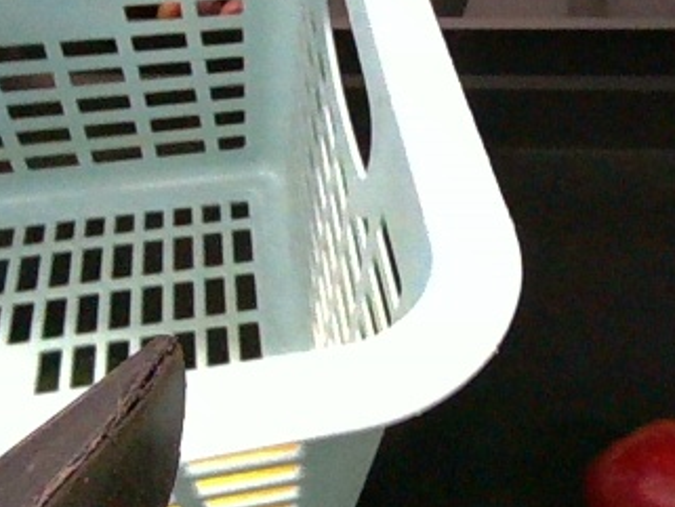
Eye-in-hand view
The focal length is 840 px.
Prompt: Need the farther of the point at <169, 108> and the point at <331, 503> from the camera.
Response: The point at <169, 108>.

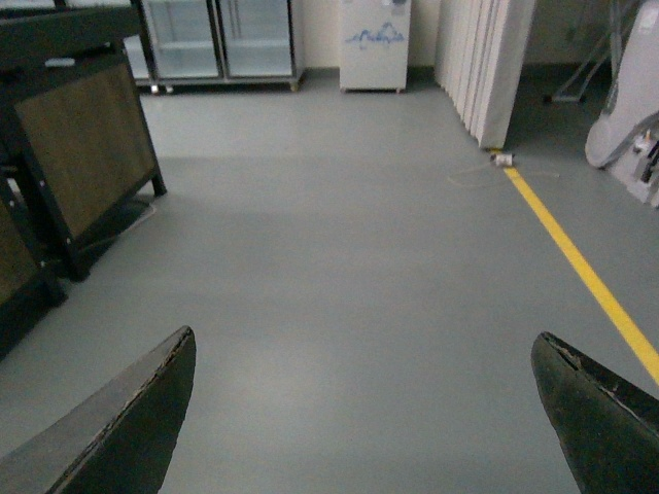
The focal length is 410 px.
Prompt: Need the farther of the point at <34, 440> and the point at <564, 437> from the camera.
Response: The point at <564, 437>.

